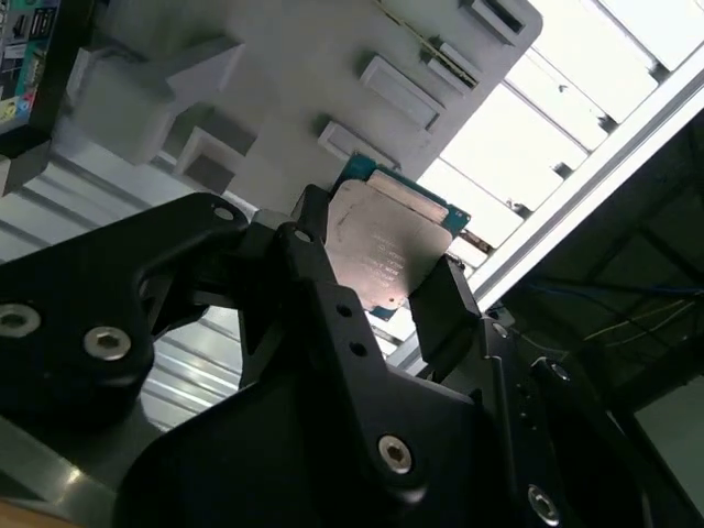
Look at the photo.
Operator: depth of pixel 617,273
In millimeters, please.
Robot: 1284 mm
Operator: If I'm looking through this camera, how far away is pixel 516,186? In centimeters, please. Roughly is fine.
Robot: 32 cm
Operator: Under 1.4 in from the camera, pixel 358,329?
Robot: no
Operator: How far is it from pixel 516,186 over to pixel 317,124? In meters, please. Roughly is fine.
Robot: 0.15 m
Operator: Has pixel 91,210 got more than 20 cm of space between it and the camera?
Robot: yes
